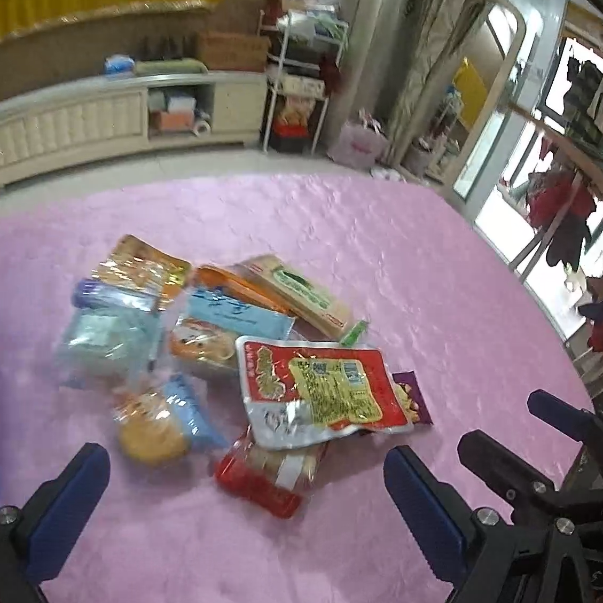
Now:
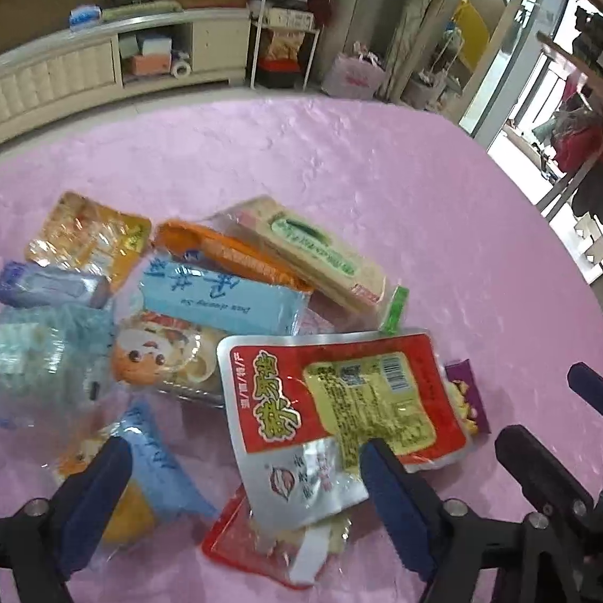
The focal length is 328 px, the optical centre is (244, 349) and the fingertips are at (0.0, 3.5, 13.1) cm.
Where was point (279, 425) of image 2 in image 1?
[271, 389]
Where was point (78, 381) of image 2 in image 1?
[142, 355]
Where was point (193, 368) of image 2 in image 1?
[220, 351]
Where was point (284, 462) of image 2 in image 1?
[274, 410]
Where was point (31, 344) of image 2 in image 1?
[112, 329]
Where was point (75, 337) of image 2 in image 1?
[140, 330]
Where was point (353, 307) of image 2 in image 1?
[324, 329]
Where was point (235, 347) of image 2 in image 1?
[246, 342]
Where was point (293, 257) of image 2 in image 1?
[286, 295]
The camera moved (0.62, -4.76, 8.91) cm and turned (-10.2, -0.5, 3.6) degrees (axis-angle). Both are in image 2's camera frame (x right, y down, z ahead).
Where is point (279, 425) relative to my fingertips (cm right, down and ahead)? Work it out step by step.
Match in image 1: (271, 389)
Lens distortion: small
Without the rotation = (271, 389) rotated by (10.2, 0.5, -3.6) degrees = (274, 329)
Disparity in y = 329 - 425 = -96 px
Pixels from centre = 329 - 349 = -20 px
Depth = (focal length * move down - pixels from centre * move ahead) / disparity = (328 * (-4.76) - (-20) * 8.91) / (-96) = (-1561.28 - (-178.2)) / (-96) = -1383.08 / (-96) = 14.4 cm
Right of the camera = (x - centre x) * depth / focal length = (279 - 244) * 14.4 / 328 = 1.5 cm
Down from the camera = (y - centre y) * depth / focal length = (425 - 349) * 14.4 / 328 = 3.3 cm
Offset = (right, down, depth) - fingertips = (1.5, 3.3, 14.4) - (0.0, 3.5, 13.1) = (1.5, -0.2, 1.3) cm
If I closed now, would that point be between the fingertips? maybe
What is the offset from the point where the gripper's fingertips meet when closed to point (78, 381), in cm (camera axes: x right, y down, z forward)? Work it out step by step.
Match in image 1: (142, 355)
Lens distortion: significant, but it mostly cancels in the depth
Without the rotation = (142, 355) rotated by (10.2, 0.5, -3.6) degrees = (143, 303)
Disparity in y = 303 - 381 = -78 px
Pixels from centre = 303 - 349 = -46 px
Depth = (focal length * move down - pixels from centre * move ahead) / disparity = (328 * (-4.76) - (-46) * 8.91) / (-78) = (-1561.28 - (-409.86)) / (-78) = -1151.42 / (-78) = 14.8 cm
Right of the camera: about -8.3 cm
Down from the camera: about 1.6 cm
Offset = (right, down, depth) - fingertips = (-8.3, 1.6, 14.8) - (0.0, 3.5, 13.1) = (-8.3, -1.9, 1.7) cm
If I closed now, would that point be between the fingertips? no
